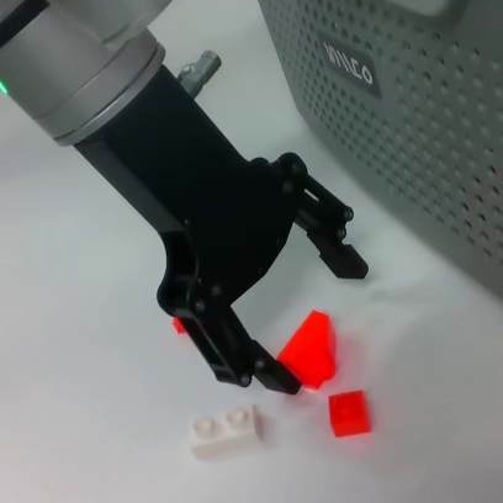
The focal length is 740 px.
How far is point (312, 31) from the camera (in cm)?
37.5
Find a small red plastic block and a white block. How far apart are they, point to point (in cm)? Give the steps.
Small red plastic block: at (350, 419), depth: about 31.6 cm
White block: at (229, 432), depth: about 33.6 cm
Offset across the image: about 5.2 cm
Depth offset = 33.6 - 31.6 = 2.0 cm
Straight-line distance = sqrt(offset across the image^2 + depth offset^2) = sqrt(5.2^2 + 2.0^2) = 5.6 cm
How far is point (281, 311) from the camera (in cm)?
39.0
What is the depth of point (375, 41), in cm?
30.7
